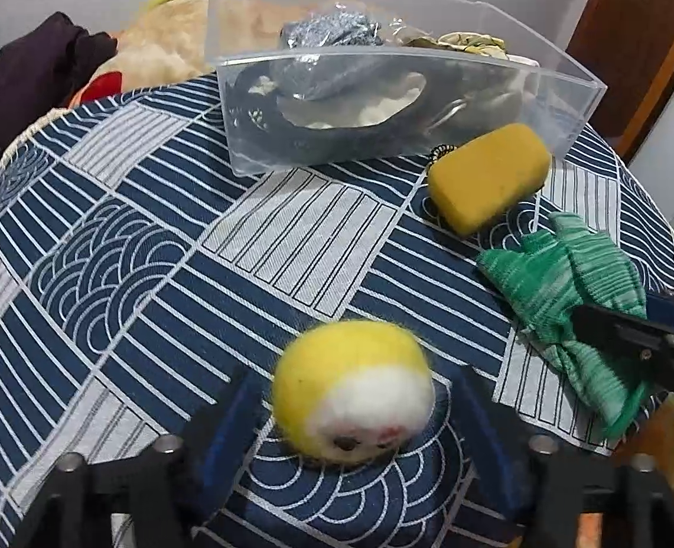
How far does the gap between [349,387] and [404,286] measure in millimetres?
76

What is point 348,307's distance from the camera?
15.0cm

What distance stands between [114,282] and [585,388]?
0.213m

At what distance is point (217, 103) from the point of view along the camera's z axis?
230mm

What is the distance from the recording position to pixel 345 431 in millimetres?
89

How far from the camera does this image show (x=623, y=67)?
1.272 m

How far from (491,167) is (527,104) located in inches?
3.24

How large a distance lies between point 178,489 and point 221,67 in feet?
0.483

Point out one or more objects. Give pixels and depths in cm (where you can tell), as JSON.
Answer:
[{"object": "blue patterned tablecloth", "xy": [132, 265], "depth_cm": 15.0}, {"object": "yellow sponge", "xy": [489, 176], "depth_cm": 15.5}, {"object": "cloth", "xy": [563, 276], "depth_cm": 13.6}, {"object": "clear plastic bin", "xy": [569, 99]}]

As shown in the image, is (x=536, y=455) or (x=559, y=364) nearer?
(x=536, y=455)

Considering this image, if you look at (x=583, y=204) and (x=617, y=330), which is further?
(x=583, y=204)

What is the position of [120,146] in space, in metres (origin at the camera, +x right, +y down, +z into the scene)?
(-0.141, -0.082, 0.195)

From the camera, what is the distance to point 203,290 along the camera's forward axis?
148 mm

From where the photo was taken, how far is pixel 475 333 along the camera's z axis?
148 mm

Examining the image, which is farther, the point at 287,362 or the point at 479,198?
the point at 479,198

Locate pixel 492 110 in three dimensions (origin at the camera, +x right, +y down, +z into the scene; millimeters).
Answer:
(93, -100, 190)

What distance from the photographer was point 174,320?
13.9cm

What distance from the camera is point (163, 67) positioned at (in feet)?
1.549
